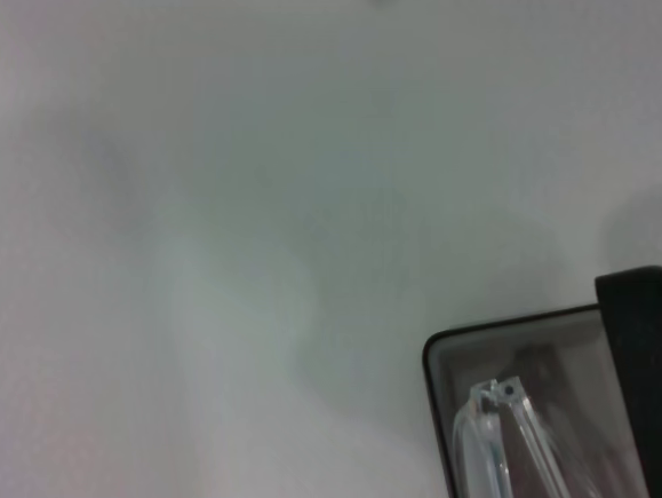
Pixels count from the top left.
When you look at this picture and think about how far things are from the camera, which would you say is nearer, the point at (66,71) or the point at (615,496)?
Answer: point at (615,496)
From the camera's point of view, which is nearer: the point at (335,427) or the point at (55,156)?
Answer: point at (335,427)
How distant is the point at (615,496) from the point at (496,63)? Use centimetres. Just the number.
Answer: 15.1
